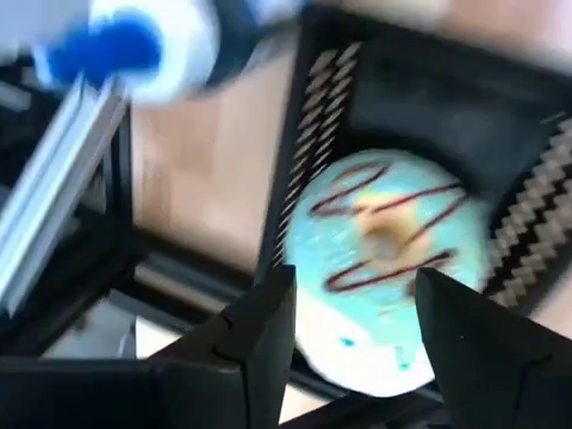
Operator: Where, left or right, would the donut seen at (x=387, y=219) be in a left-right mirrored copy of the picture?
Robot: left
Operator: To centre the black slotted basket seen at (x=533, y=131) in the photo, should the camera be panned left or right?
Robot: right
